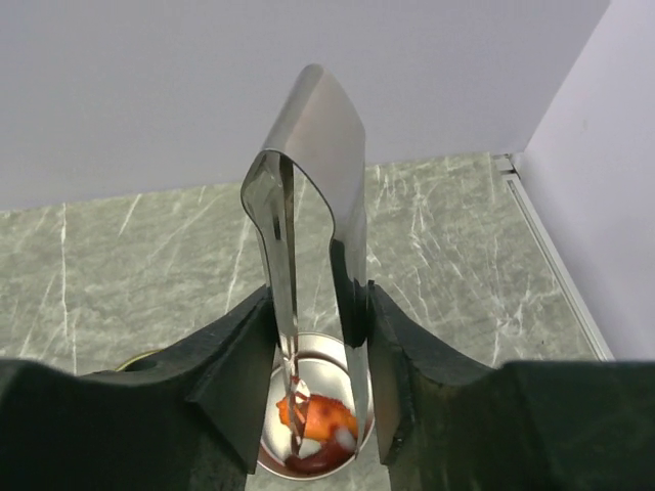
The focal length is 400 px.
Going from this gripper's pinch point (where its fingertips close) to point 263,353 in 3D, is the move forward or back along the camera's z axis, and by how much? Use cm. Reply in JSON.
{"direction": "back", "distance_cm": 2.9}

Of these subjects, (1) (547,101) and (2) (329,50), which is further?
(1) (547,101)

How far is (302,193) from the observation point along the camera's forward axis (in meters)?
0.516

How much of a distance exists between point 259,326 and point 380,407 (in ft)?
0.130

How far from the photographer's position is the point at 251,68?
15.83 inches

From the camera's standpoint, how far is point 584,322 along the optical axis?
436mm

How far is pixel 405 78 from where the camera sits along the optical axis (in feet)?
1.458

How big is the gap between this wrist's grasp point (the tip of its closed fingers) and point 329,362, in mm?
262

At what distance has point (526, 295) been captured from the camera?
0.452 metres

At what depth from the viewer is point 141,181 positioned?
0.499 m

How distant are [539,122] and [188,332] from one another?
51.0cm

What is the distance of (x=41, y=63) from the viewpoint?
362 mm

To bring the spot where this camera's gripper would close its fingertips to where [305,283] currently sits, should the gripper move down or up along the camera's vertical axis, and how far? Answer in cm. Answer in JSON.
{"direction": "down", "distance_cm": 2.7}

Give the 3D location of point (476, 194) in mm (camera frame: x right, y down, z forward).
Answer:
(184, -63, 525)

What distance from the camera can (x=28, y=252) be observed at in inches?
18.15

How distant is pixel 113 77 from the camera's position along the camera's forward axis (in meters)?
0.384

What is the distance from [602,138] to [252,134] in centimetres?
39.2

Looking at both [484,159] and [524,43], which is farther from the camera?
[484,159]

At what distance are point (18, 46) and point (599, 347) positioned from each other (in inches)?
24.67

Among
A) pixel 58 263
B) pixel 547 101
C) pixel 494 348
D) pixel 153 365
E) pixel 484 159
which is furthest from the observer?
pixel 484 159

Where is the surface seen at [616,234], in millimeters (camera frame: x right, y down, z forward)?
(306, -9, 433)

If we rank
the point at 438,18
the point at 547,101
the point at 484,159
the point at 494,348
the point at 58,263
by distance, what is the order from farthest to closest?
the point at 484,159, the point at 547,101, the point at 58,263, the point at 494,348, the point at 438,18

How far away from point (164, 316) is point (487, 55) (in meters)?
0.449

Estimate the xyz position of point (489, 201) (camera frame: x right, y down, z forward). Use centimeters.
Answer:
(20.0, -5.5, 52.0)

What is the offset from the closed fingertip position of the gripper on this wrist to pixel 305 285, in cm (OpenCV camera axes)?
(-2.8, 2.9, 30.0)

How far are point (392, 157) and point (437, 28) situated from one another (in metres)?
0.177

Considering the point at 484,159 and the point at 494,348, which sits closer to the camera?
the point at 494,348
